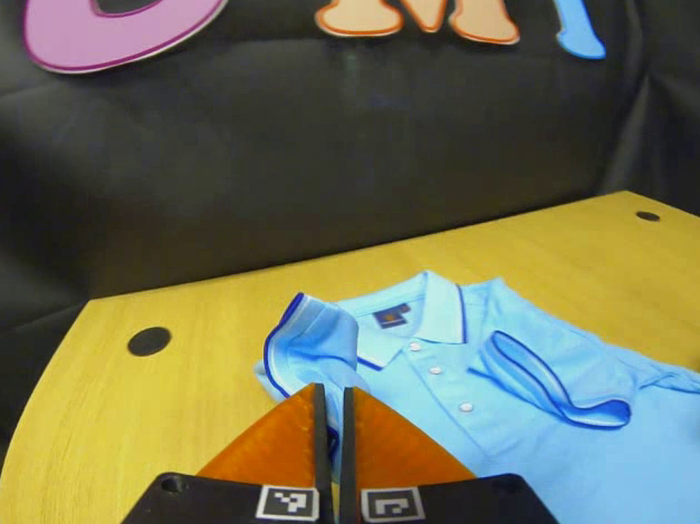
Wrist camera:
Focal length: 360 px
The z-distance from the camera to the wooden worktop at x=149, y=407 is 9.3 in.
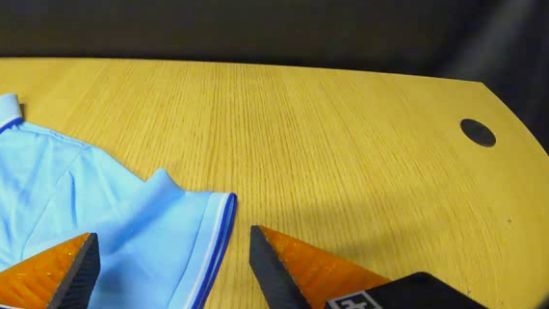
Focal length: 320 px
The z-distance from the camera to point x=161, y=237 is 7.2 in.
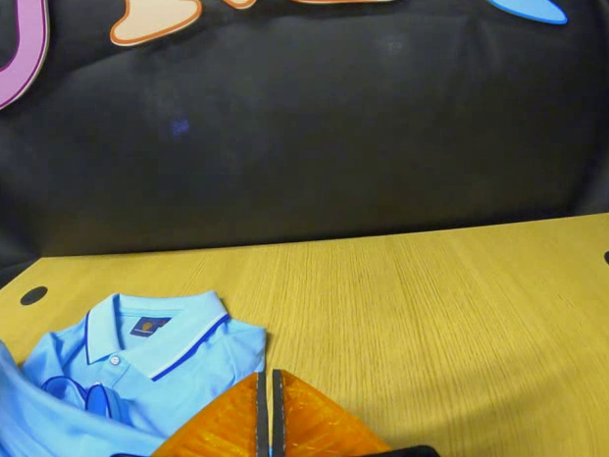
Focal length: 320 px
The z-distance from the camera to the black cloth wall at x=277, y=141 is 14.6 in.
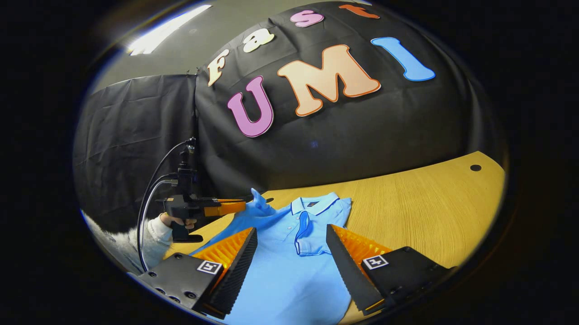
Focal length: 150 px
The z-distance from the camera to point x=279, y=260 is 9.5 in.
